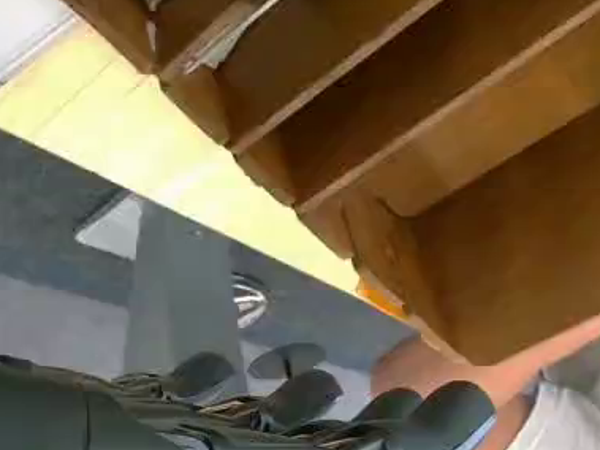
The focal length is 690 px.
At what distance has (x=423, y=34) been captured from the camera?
187 millimetres

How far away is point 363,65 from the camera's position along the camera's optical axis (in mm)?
198

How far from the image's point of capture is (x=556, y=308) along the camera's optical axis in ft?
0.70

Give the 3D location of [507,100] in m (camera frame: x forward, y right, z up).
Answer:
(0.224, 0.067, 0.040)

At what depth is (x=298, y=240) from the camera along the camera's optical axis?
39.8 centimetres

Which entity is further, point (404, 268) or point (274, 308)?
point (274, 308)

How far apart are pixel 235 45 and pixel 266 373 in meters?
2.42

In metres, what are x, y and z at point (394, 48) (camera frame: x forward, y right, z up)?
(0.193, 0.026, 0.049)

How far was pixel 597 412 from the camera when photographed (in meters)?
0.65

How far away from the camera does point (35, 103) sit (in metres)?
0.27

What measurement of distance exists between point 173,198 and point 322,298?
1856 mm

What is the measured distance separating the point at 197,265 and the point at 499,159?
4.099ft

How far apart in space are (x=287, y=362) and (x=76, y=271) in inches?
39.99

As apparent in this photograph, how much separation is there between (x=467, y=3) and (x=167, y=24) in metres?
0.08

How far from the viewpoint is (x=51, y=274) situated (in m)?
1.70

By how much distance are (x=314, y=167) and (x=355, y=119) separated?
18 millimetres

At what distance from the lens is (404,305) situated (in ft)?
0.72

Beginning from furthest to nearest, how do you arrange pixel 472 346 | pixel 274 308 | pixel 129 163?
pixel 274 308 > pixel 129 163 > pixel 472 346

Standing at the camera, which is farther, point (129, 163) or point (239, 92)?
point (129, 163)

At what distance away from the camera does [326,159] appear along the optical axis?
0.638ft

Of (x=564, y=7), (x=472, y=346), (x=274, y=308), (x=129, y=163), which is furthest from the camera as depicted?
(x=274, y=308)

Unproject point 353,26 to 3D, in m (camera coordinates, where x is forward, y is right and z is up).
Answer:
(0.167, 0.013, 0.048)
